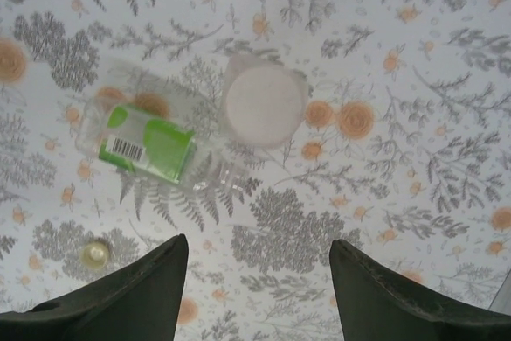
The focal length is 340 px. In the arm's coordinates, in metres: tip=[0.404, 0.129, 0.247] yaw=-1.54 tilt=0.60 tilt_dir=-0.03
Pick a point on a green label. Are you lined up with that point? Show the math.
Green label: at (142, 143)
Going straight down, the gripper lands at: (252, 160)
Error right in the image ~ -0.098 m
Error up in the image ~ 0.024 m
Image right, in the arm's axes = (cos(yaw), sin(yaw)) = (cos(-1.54), sin(-1.54)) = (0.031, -1.000)
Image up, in the arm's axes = (-sin(yaw), cos(yaw)) = (1.000, 0.031)
Move = error right * image right + error up * image up = -0.098 * (0.031, -1.000) + 0.024 * (1.000, 0.031) = (0.021, 0.099) m
New position = tip + move = (0.404, 0.129) + (0.021, 0.099) = (0.425, 0.228) m
Distance to move = sqrt(0.021**2 + 0.099**2) = 0.101 m
Lined up (within 0.02 m)? 0.101 >= 0.02, so no
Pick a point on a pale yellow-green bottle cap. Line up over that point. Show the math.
Pale yellow-green bottle cap: at (94, 255)
Going straight down, the gripper lands at: (252, 160)
Error right in the image ~ -0.186 m
Error up in the image ~ -0.111 m
Image right, in the arm's axes = (cos(yaw), sin(yaw)) = (cos(-1.54), sin(-1.54)) = (0.031, -1.000)
Image up, in the arm's axes = (-sin(yaw), cos(yaw)) = (1.000, 0.031)
Move = error right * image right + error up * image up = -0.186 * (0.031, -1.000) + (-0.111) * (1.000, 0.031) = (-0.117, 0.183) m
New position = tip + move = (0.404, 0.129) + (-0.117, 0.183) = (0.287, 0.312) m
Distance to move = sqrt((-0.117)**2 + 0.183**2) = 0.217 m
Lined up to begin with (within 0.02 m)? 0.217 >= 0.02, so no
